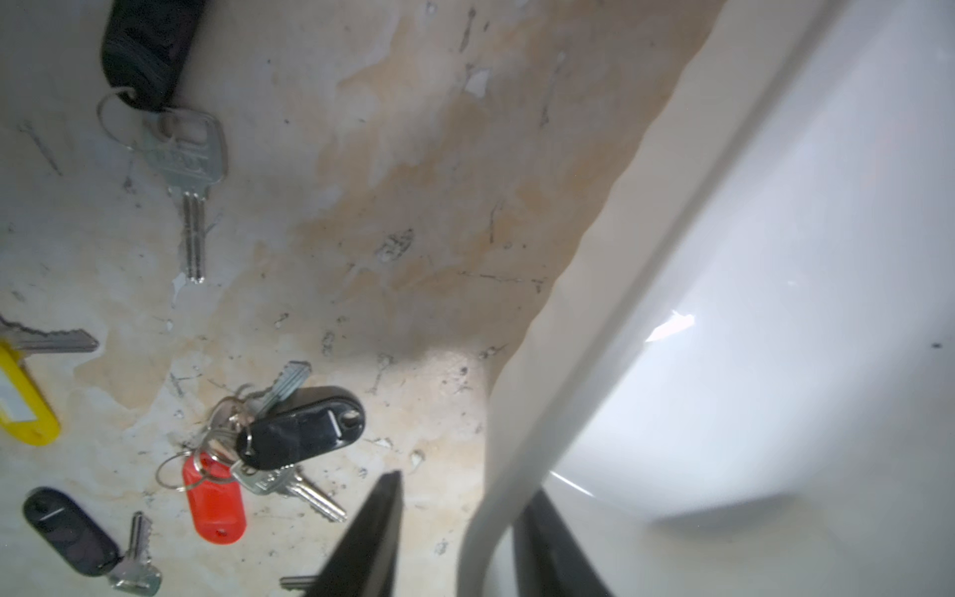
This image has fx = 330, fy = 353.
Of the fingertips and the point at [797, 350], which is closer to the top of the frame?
the point at [797, 350]
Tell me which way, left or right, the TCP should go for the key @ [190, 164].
left
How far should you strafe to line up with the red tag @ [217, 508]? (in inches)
left: 4.4 inches
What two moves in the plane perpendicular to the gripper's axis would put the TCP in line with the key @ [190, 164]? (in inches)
left: 3.5 inches and up: 3.0 inches
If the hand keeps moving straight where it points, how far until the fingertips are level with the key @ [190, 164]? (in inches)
2.0 inches
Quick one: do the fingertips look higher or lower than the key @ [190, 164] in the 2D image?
lower
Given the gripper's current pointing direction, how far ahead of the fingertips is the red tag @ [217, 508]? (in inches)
1.2 inches
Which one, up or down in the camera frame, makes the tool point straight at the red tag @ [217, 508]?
down
